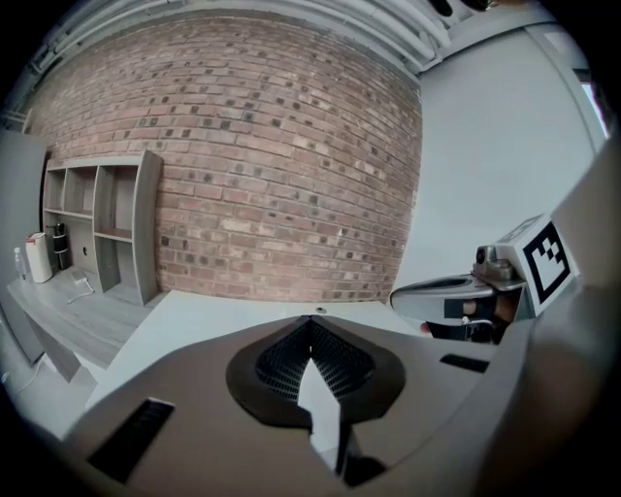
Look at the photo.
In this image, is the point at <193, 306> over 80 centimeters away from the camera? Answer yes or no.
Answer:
no
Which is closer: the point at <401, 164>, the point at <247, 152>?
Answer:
It looks like the point at <247, 152> is nearer.
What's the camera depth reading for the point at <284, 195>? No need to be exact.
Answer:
Depth: 58 centimeters.
